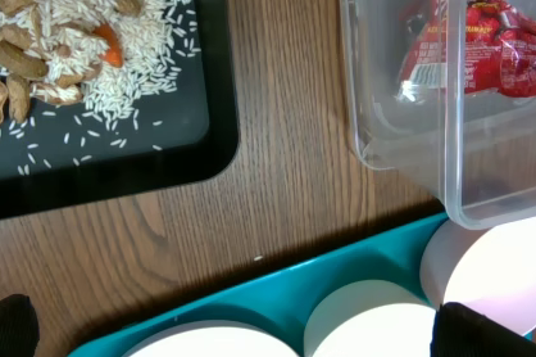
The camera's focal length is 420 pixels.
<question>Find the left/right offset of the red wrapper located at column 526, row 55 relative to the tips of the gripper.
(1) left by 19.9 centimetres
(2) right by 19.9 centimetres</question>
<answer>(2) right by 19.9 centimetres</answer>
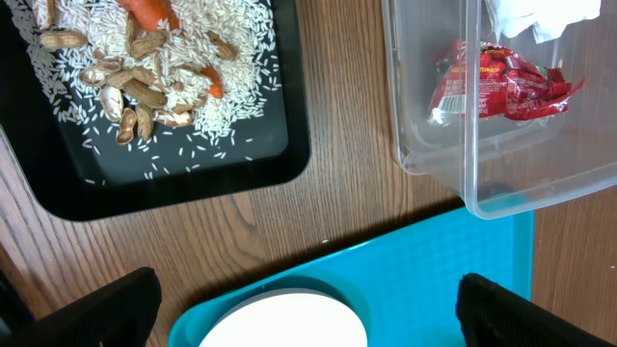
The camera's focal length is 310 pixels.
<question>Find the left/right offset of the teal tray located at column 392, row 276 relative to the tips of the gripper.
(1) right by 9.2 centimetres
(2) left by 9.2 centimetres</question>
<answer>(1) right by 9.2 centimetres</answer>
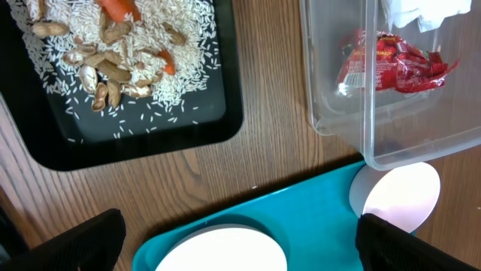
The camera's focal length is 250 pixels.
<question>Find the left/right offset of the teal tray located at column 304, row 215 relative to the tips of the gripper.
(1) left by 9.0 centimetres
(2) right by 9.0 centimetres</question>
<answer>(2) right by 9.0 centimetres</answer>
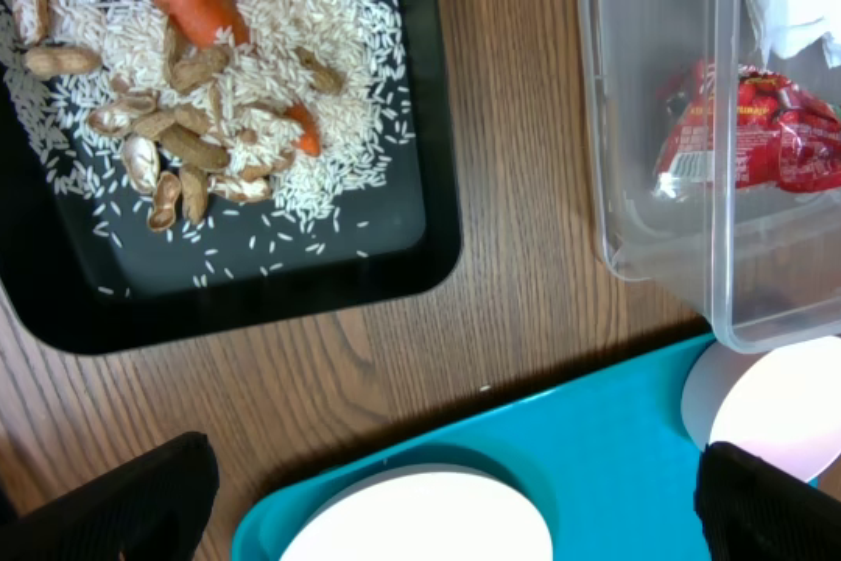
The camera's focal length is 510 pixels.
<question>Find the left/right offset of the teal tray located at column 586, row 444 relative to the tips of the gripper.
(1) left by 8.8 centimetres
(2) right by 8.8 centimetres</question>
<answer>(2) right by 8.8 centimetres</answer>
